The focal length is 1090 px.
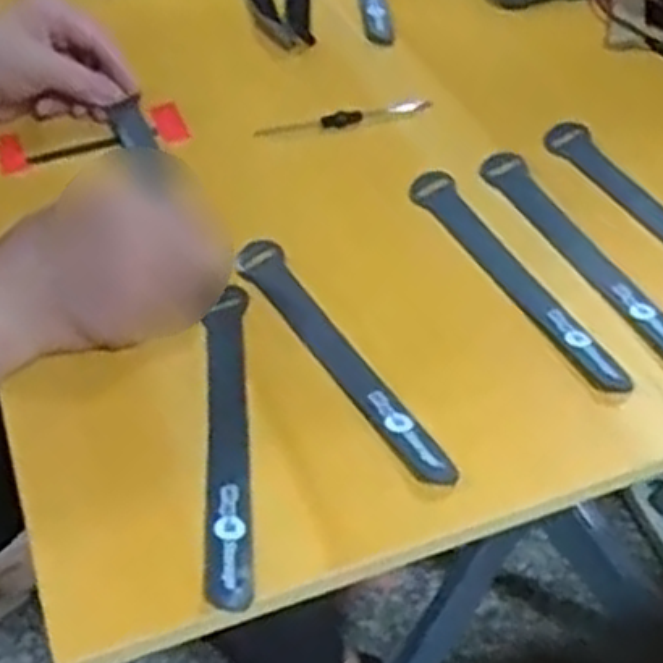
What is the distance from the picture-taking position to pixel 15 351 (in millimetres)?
568

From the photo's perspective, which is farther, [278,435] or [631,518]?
[631,518]

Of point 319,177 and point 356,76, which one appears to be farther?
point 356,76

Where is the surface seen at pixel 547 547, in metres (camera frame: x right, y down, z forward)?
(0.225, 0.225, 1.128)

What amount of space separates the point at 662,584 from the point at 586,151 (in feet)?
1.84

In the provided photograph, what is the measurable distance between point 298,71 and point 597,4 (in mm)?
257

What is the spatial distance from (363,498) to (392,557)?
1.17 inches

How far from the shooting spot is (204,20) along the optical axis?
0.88 meters

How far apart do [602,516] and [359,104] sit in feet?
1.86

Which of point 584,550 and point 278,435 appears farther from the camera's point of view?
point 584,550

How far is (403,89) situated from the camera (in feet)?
2.62

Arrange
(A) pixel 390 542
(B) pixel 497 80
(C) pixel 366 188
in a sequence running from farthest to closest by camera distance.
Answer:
(B) pixel 497 80 → (C) pixel 366 188 → (A) pixel 390 542

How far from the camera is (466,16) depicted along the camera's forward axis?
0.88m

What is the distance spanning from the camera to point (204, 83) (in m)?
0.81

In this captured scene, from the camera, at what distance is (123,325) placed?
1.921ft

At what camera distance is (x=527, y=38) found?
2.774 feet

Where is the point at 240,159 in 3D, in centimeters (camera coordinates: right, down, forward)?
(-5.9, -11.1, 71.3)

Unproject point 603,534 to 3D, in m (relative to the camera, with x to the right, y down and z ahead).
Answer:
(0.284, 0.212, 1.130)

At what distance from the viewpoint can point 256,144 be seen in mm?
732

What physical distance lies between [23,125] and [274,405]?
373 mm

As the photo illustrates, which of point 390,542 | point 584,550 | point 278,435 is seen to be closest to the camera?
point 390,542

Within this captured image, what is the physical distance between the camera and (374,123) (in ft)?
2.48
